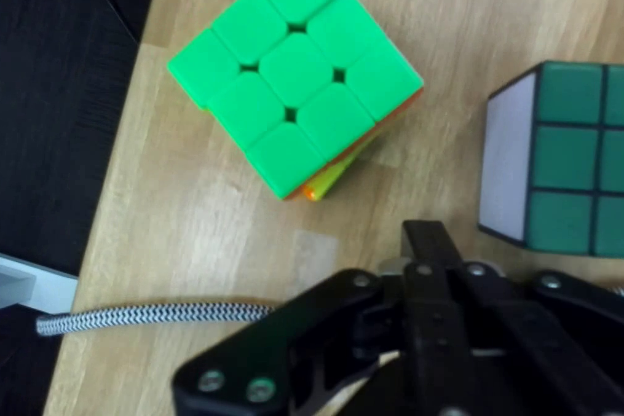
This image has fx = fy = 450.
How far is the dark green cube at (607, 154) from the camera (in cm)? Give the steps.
Physical size ≈ 5.4 cm
Edges: (600, 255), (615, 65)
Apparent size = √((615 - 600)² + (255 - 65)²) = 191 px
Depth = focal length · physical size / apparent size = 450 · 5.4 / 191 = 12.7 cm
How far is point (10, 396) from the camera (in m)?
0.939
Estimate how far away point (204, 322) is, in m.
0.190
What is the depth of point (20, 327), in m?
0.934
